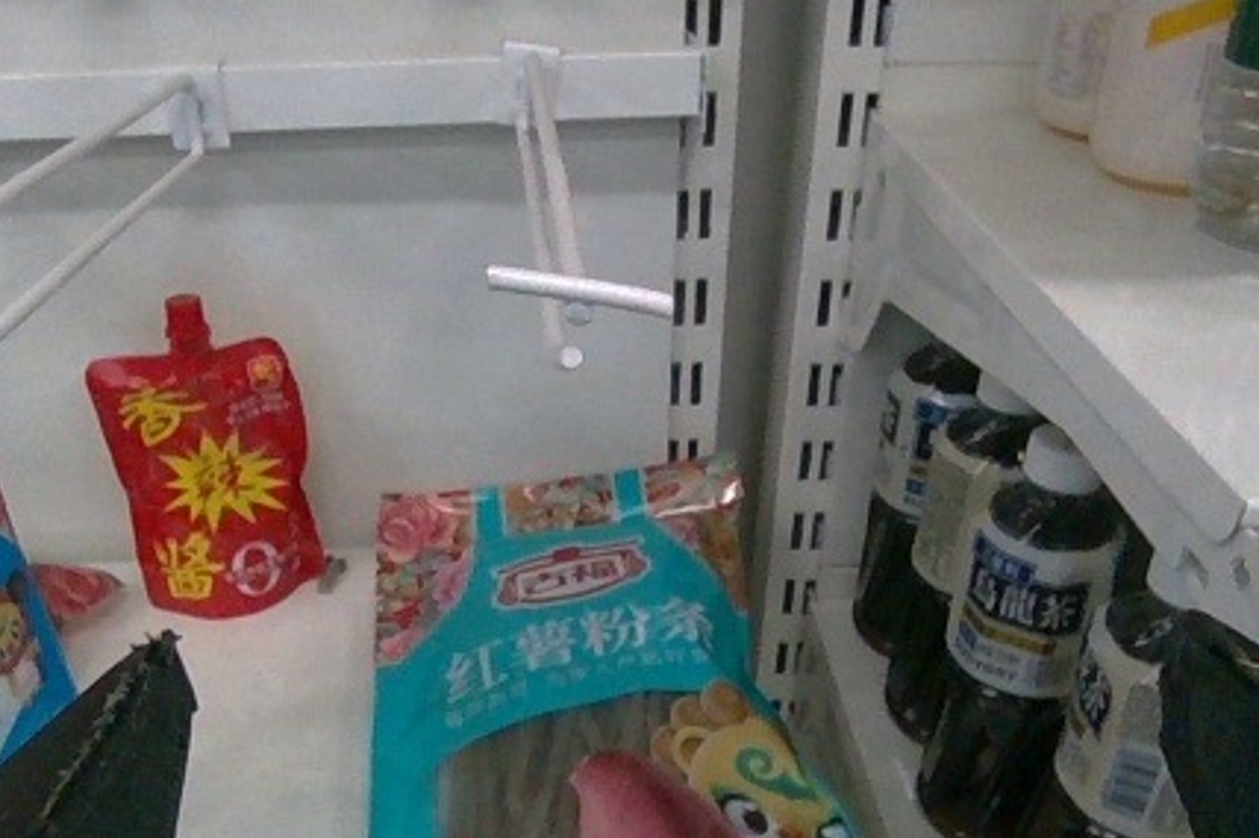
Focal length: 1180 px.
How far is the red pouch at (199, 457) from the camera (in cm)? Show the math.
Real size ~ 9.4 cm
Edges: (120, 480), (304, 428)
Size in the image = sqrt((304 - 120)**2 + (480 - 428)**2) = 191 px
Depth = focal length * real size / size in the image = 1180 * 9.4 / 191 = 58.1 cm
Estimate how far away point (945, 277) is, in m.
0.475
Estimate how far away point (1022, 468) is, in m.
0.498
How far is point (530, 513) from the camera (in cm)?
64.8
